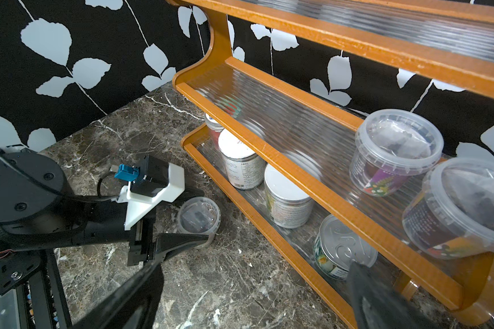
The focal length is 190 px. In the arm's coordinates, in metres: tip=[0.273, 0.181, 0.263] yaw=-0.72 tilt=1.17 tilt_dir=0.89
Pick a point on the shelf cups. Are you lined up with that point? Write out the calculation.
Shelf cups: pixel (396, 152)
Spot straight below the gripper: (266, 316)
Error right in the image ~ 0.129 m
Error up in the image ~ 0.100 m
Image right, in the arm's axes = (cos(yaw), sin(yaw)) = (cos(-0.72), sin(-0.72)) = (0.752, -0.659)
Image up, in the arm's axes = (-sin(yaw), cos(yaw)) = (0.659, 0.752)
Move = error right * image right + error up * image up = 0.129 * (0.752, -0.659) + 0.100 * (0.659, 0.752) = (0.163, -0.010) m
Target = tip + move = (0.273, 0.181) + (0.163, -0.010) = (0.436, 0.171) m
Distance to move = sqrt(0.163**2 + (-0.010)**2) = 0.163 m
Lined up (within 0.02 m)? 0.163 >= 0.02, so no
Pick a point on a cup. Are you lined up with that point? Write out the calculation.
Cup: pixel (199, 216)
Spot straight below the gripper: (266, 316)
Error right in the image ~ -0.110 m
Error up in the image ~ 0.126 m
Image right, in the arm's axes = (cos(yaw), sin(yaw)) = (cos(-0.72), sin(-0.72)) = (0.752, -0.659)
Image up, in the arm's axes = (-sin(yaw), cos(yaw)) = (0.659, 0.752)
Move = error right * image right + error up * image up = -0.110 * (0.752, -0.659) + 0.126 * (0.659, 0.752) = (0.000, 0.167) m
Target = tip + move = (0.273, 0.181) + (0.000, 0.167) = (0.273, 0.348) m
Distance to move = sqrt(0.000**2 + 0.167**2) = 0.167 m
Lined up (within 0.02 m)? 0.167 >= 0.02, so no
